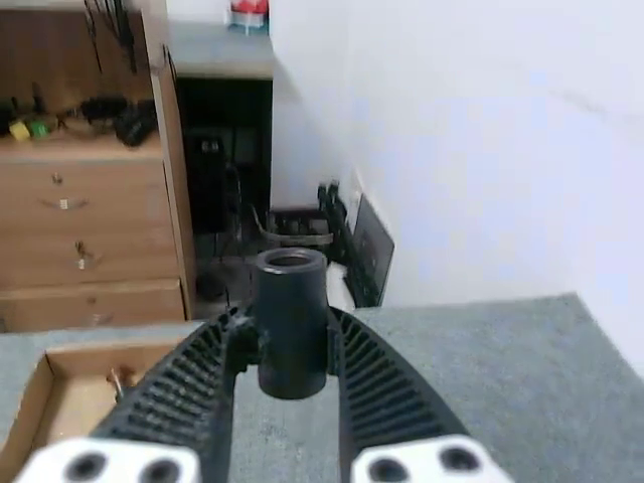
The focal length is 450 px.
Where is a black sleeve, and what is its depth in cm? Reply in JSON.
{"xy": [293, 303], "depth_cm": 11.5}
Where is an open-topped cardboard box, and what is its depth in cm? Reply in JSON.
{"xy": [29, 401], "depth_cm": 41.5}
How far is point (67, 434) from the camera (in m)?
0.424
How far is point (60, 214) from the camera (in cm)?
110.6
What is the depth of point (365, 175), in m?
1.352
